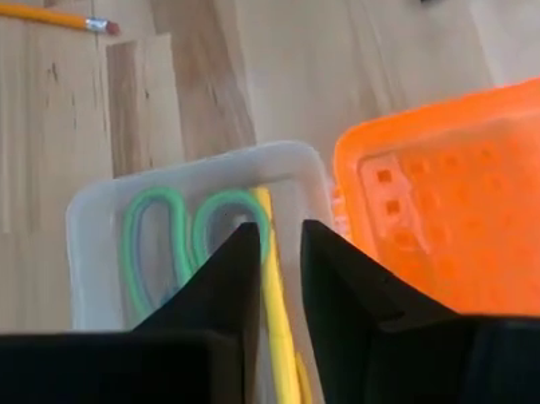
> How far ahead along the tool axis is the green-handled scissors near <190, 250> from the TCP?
9.1 centimeters.
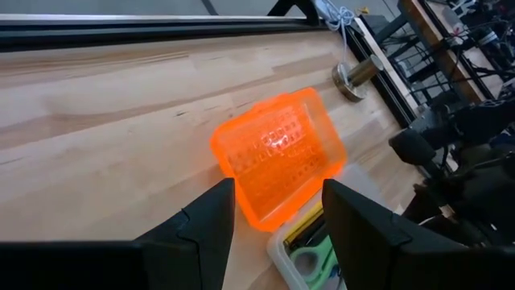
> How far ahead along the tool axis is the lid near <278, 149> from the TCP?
25.8 centimeters.
